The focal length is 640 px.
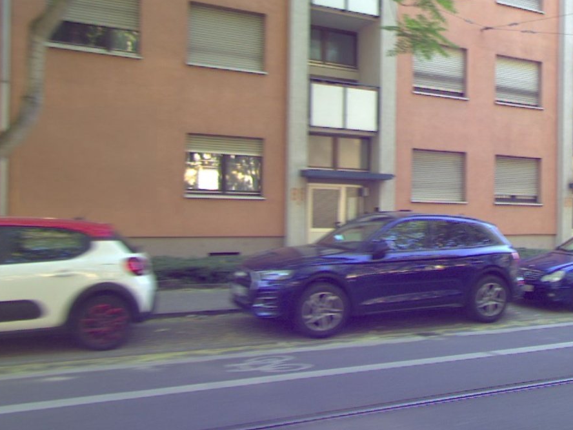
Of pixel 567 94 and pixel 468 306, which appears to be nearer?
pixel 468 306

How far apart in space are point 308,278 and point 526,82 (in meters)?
13.0

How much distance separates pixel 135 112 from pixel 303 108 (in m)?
3.79

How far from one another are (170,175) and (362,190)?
15.9 feet

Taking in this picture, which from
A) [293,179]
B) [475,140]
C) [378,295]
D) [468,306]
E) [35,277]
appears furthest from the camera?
[475,140]

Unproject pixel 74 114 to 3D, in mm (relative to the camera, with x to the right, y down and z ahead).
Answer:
(-4291, -2016, 14470)

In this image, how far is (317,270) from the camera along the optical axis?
28.3 ft

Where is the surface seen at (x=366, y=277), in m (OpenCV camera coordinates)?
(1.12, 0.85, 8.83)

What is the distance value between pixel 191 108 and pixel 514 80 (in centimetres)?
960

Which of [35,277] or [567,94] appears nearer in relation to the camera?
[35,277]

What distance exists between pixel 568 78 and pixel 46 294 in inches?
644

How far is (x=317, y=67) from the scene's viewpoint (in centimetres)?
1747

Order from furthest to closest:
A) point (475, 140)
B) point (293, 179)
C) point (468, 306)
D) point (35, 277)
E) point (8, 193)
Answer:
point (475, 140) → point (293, 179) → point (8, 193) → point (468, 306) → point (35, 277)

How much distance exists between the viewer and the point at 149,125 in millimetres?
14935

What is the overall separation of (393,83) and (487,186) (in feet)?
13.3

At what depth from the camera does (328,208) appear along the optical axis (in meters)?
16.6

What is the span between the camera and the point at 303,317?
28.1 feet

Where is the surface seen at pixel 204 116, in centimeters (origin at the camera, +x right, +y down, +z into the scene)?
(-181, -217, 1529)

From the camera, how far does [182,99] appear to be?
1516 cm

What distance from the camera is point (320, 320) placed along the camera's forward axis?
341 inches

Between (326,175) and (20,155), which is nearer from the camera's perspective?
(20,155)

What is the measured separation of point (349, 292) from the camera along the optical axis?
877 cm

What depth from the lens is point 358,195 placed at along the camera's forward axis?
16931mm
